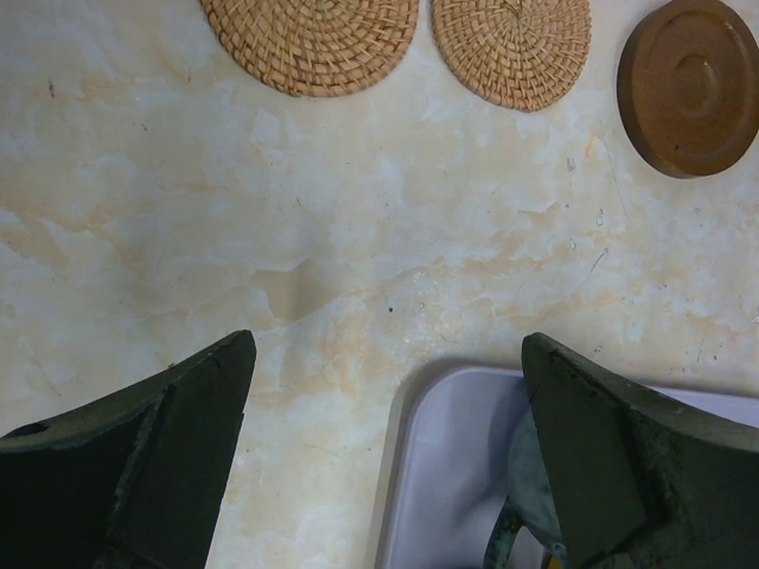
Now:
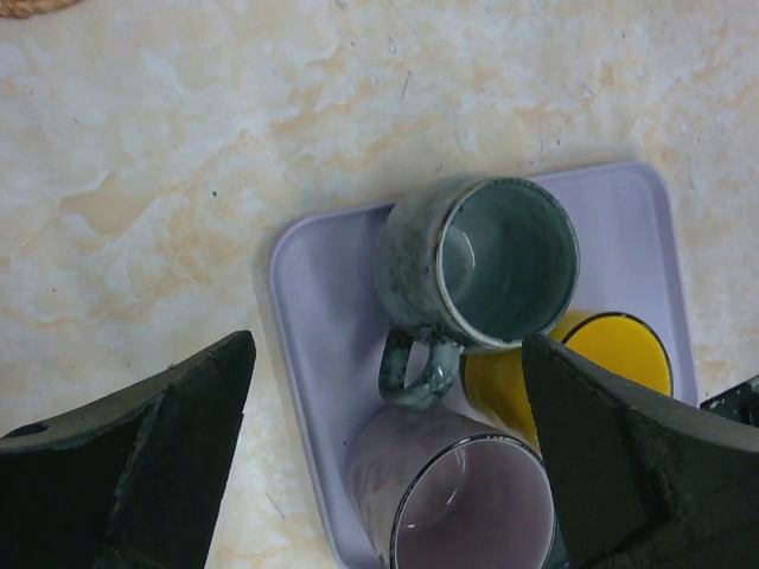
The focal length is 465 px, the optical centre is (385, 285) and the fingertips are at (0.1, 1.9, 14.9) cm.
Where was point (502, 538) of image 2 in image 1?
out of view
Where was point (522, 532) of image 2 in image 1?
out of view
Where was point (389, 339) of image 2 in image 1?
[502, 517]
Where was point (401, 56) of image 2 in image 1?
[605, 230]
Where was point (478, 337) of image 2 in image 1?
out of view
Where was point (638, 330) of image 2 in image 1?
out of view
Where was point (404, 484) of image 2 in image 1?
out of view
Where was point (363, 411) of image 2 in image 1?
out of view
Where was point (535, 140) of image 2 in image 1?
[695, 348]
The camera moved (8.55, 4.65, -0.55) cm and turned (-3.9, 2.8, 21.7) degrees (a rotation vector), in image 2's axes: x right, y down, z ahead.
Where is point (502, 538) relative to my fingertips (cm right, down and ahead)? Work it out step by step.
Same point in image 1: out of view, so can't triangulate
Depth ≈ 24.7 cm
Right of the camera ≈ 6.3 cm
Down from the camera ≈ 13.6 cm
From the fingertips = (right, down, depth) - fingertips = (6.3, 13.6, 24.7) - (0.1, 1.9, 14.9) = (6.2, 11.7, 9.8) cm
If I closed now, would that point be between the fingertips? no
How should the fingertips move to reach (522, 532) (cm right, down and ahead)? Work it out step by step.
Same point in image 1: out of view, so can't triangulate
Depth ≈ 23.9 cm
Right of the camera ≈ 7.1 cm
Down from the camera ≈ 12.9 cm
From the fingertips = (right, down, depth) - fingertips = (7.1, 12.9, 23.9) - (0.1, 1.9, 14.9) = (7.0, 11.0, 9.0) cm
If I closed now, would that point be between the fingertips? no
